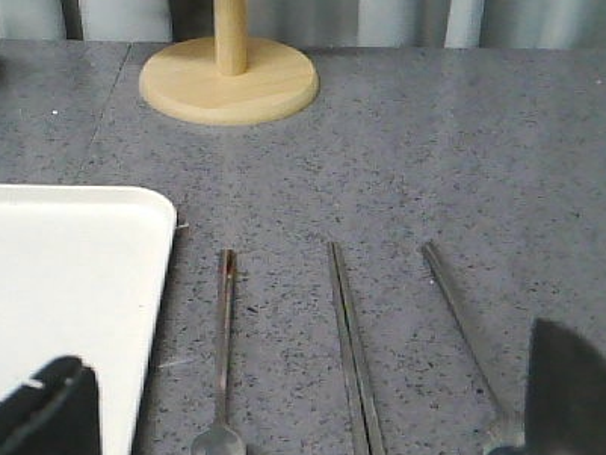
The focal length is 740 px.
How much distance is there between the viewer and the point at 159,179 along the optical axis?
50.4 cm

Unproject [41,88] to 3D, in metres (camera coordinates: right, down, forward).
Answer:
(-0.211, -0.112, 0.600)

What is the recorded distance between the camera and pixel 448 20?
0.69 m

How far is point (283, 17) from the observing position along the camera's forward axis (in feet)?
2.26

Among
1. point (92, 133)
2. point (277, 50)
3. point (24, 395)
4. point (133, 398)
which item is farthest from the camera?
point (277, 50)

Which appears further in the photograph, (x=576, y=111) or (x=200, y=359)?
(x=576, y=111)

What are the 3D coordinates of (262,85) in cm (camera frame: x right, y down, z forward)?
(-3.3, -11.4, 59.2)

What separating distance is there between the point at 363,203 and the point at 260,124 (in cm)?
12.2

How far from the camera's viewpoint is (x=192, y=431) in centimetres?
34.4

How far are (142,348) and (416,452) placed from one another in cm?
13.9

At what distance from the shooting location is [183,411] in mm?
352

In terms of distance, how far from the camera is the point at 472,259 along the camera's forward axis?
448 millimetres

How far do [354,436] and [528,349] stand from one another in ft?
0.35

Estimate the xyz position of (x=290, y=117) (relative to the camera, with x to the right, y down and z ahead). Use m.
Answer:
(-0.009, -0.086, 0.579)

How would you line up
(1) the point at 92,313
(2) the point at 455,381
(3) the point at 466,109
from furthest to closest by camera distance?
(3) the point at 466,109, (1) the point at 92,313, (2) the point at 455,381

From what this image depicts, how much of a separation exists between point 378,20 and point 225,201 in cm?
28.8

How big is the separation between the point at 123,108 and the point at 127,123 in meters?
0.03

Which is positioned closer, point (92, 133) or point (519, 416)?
point (519, 416)

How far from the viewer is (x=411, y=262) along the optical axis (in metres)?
0.45

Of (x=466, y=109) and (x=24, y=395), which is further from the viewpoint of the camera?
(x=466, y=109)

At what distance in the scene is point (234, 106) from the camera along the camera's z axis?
56.5 centimetres

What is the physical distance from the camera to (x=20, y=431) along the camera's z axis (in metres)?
0.09

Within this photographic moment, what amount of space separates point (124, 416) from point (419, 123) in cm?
33.4
